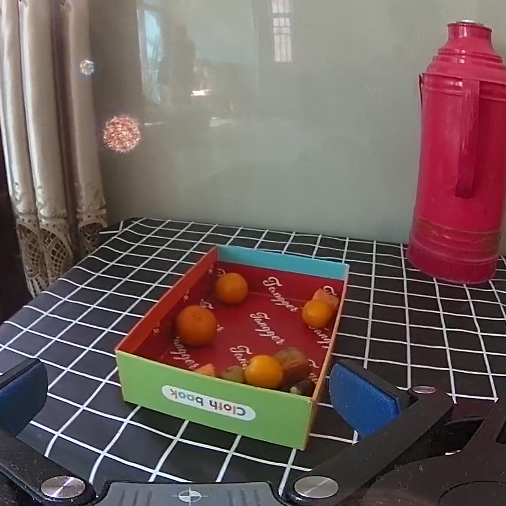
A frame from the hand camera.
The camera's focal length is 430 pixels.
In terms of distance to the camera, between the box and the tall red thermos flask the larger belongs to the tall red thermos flask.
distance from the orange at (195, 325) to the tall red thermos flask at (471, 96) is roughly 41.7 centimeters
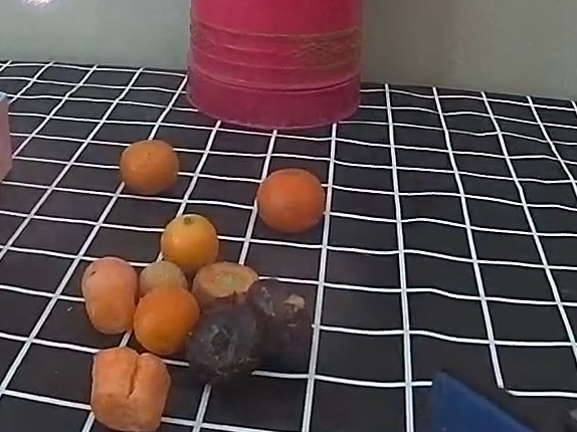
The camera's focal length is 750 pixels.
In terms of distance to the camera, between the orange at (287, 198) and the small brown round fruit at (220, 284) the larger belongs to the orange.
distance from the orange at (287, 198) to the small brown round fruit at (220, 284) is roughly 9.4 centimeters
